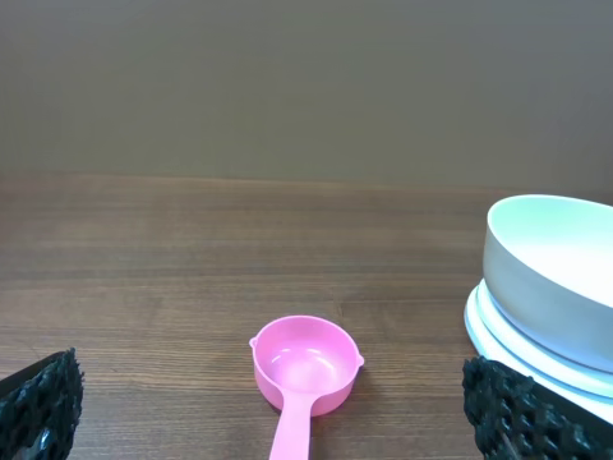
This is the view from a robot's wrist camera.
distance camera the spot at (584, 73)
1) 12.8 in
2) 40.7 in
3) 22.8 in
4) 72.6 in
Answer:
3
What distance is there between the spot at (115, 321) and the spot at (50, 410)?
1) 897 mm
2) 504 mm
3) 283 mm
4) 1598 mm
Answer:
3
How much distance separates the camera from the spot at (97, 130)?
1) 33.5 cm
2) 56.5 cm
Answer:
2
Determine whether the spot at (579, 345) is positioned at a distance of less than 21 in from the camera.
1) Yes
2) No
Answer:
1
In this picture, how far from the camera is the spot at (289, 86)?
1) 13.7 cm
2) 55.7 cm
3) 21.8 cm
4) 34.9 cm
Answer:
2
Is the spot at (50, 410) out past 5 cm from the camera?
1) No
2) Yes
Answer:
2
